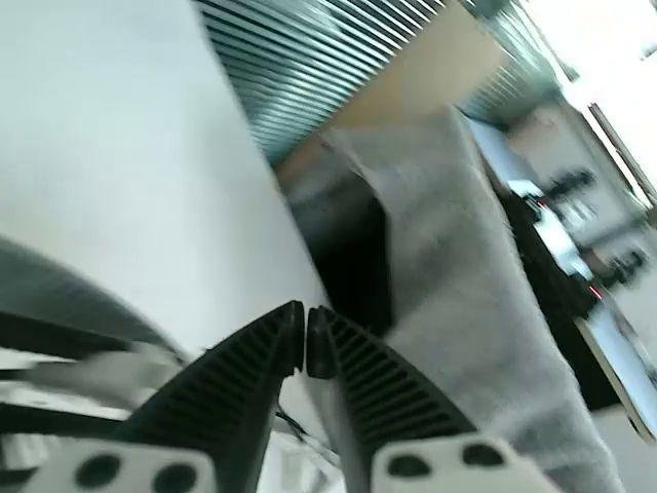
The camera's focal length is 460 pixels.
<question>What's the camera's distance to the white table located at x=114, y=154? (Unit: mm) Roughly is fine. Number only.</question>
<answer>506</answer>
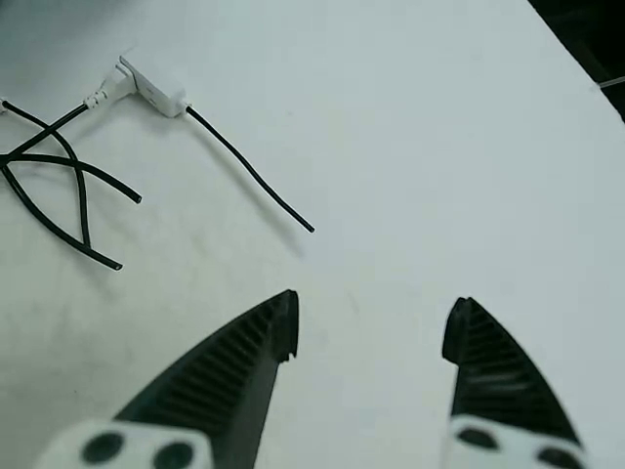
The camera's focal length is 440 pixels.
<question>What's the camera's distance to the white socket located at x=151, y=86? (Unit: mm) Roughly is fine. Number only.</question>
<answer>310</answer>
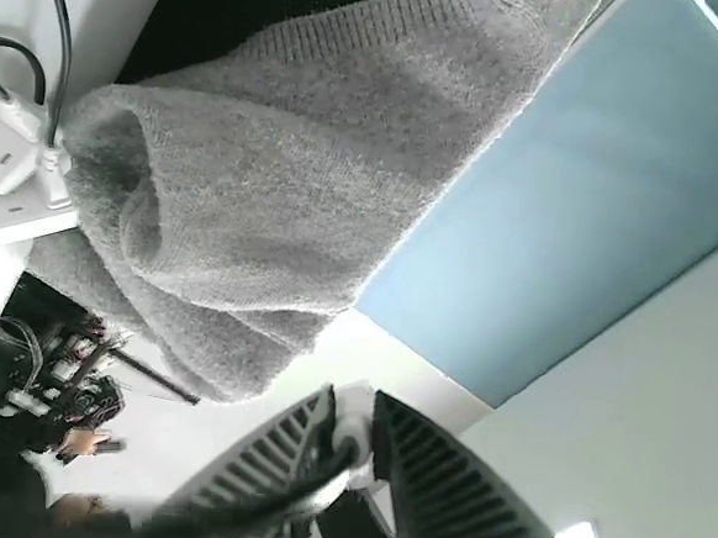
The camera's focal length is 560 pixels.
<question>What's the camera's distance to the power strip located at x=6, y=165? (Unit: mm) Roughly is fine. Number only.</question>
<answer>202</answer>
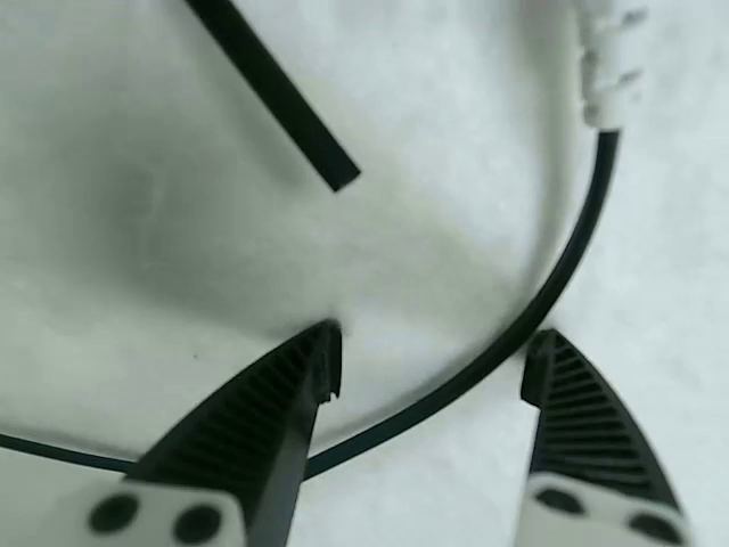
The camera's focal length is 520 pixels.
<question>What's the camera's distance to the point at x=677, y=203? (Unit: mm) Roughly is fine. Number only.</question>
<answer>90</answer>
